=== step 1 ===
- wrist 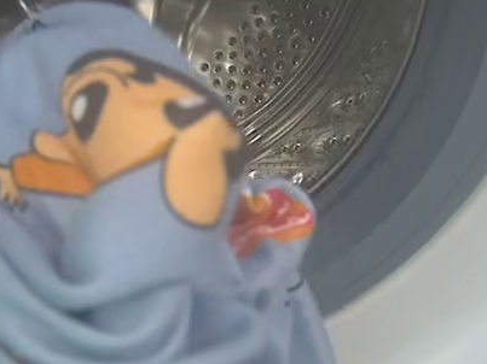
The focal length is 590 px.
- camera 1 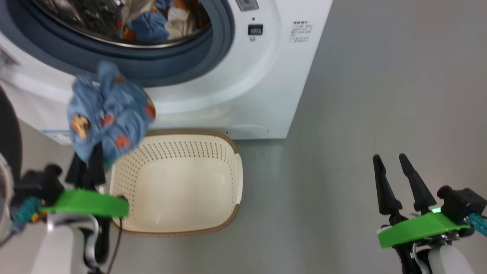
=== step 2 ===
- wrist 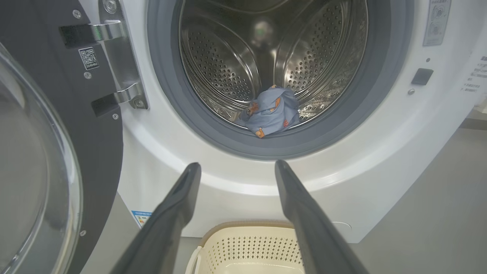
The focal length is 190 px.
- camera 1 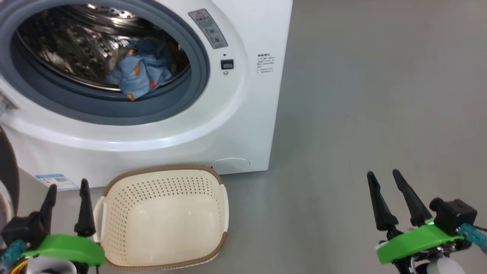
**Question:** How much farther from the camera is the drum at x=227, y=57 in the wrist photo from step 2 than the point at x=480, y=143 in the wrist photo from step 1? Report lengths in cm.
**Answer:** 25.5 centimetres

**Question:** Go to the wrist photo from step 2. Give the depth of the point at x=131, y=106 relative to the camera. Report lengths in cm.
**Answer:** 26.3 centimetres

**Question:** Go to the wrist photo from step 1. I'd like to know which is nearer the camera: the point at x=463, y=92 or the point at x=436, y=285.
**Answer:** the point at x=463, y=92

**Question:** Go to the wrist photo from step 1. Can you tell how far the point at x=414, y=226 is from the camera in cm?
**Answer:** 28.4 centimetres

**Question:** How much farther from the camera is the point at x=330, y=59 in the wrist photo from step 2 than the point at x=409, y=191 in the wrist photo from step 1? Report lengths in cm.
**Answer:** 22.8 centimetres

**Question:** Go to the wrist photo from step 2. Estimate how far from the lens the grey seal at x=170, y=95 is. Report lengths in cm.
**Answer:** 25.5 centimetres

